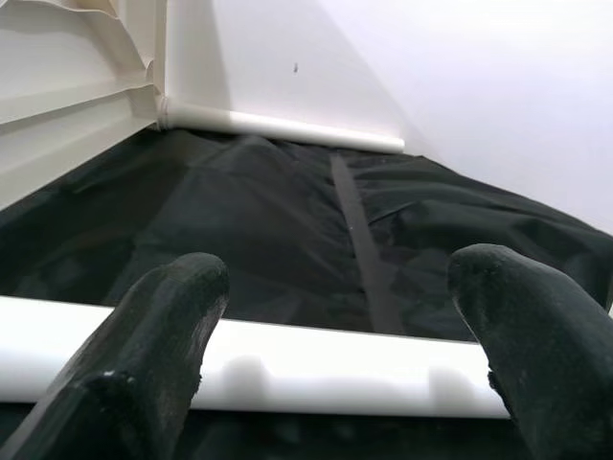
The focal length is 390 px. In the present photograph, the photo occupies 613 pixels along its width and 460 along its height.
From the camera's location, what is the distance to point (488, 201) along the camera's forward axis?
0.35 metres

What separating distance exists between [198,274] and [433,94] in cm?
57.6

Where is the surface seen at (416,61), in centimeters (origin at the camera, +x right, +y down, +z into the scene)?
(15.9, -23.6, 56.1)

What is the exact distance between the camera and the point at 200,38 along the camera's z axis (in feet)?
1.80

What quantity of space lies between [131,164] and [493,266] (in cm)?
34.1

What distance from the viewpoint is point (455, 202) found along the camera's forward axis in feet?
1.13

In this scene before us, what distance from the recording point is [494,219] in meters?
0.31

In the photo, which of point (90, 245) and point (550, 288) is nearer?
point (550, 288)

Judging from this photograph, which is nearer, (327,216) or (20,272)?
(20,272)

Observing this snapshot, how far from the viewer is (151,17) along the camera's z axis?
20.11 inches

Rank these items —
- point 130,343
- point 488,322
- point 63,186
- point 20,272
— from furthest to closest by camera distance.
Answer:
point 63,186 > point 20,272 > point 488,322 > point 130,343

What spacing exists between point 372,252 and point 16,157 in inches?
10.42

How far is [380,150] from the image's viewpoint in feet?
1.97

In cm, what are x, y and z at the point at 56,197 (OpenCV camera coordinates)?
(-16.8, -1.8, 26.1)

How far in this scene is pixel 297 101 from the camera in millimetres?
582

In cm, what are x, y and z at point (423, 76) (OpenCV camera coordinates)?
(17.2, -21.8, 56.8)

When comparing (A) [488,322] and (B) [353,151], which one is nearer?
(A) [488,322]

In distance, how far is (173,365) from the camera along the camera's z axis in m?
0.07

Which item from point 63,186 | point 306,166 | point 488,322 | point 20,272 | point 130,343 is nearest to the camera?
point 130,343

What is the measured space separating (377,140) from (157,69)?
32.7 centimetres

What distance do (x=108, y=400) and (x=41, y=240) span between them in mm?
188

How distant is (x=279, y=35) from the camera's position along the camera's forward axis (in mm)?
549

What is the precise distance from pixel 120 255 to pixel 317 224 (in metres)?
0.16
